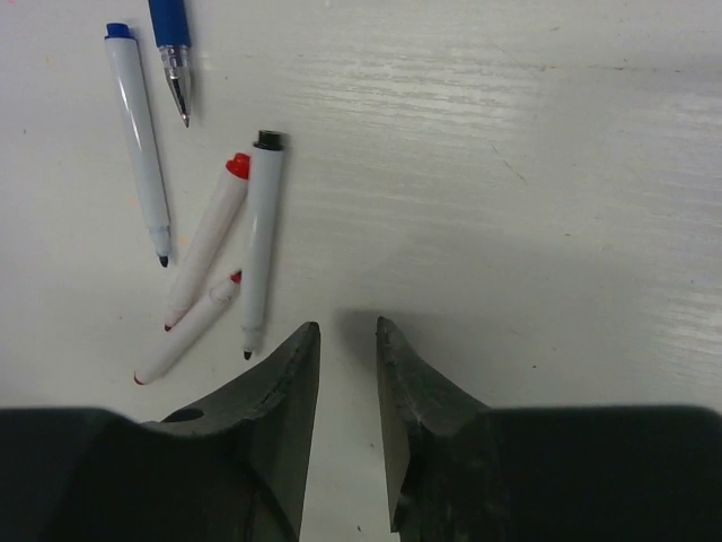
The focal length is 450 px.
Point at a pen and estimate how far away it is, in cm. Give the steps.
Location: (121, 45)
Opposite edges: (116, 23), (168, 258)
Apparent size = sqrt((168 - 116)^2 + (258 - 23)^2) = 241 px
Real size ≈ 8.4 cm
Distance from the camera = focal length * real size / apparent size = 450 * 8.4 / 241 = 15.7 cm
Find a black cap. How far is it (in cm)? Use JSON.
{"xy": [269, 140], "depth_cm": 14.5}
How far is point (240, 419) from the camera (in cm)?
7.0
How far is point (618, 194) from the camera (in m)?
0.11
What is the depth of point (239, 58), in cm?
14.4
